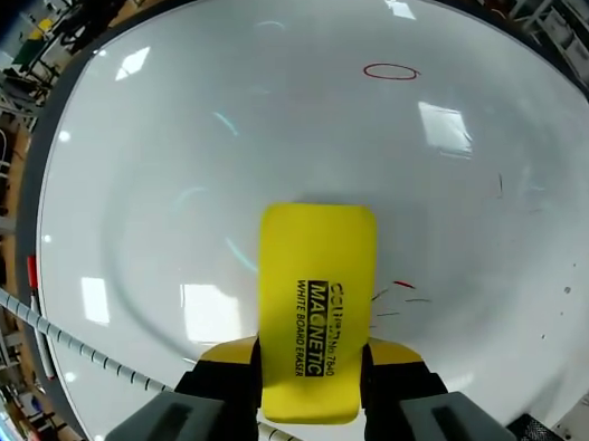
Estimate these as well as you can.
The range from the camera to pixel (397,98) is 130mm.
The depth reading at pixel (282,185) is 128mm.
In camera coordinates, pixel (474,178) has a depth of 119mm.
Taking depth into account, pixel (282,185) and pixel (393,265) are 74mm apart.
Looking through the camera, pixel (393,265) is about 117mm away.
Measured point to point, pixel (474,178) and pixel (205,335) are 196mm apart.
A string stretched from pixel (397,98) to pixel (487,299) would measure 146mm.
